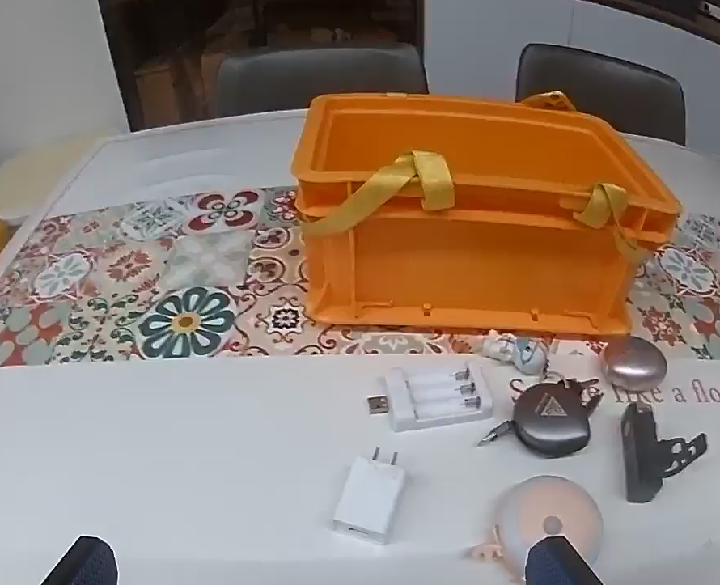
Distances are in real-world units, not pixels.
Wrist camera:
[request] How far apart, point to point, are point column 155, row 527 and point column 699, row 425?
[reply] 43.8 cm
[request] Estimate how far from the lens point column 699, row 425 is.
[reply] 34.4 cm
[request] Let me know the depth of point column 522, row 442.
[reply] 32.7 cm
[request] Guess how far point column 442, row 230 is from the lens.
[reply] 36.5 cm
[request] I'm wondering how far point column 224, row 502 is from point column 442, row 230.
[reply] 24.7 cm
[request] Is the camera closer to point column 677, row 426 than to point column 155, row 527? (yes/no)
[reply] no
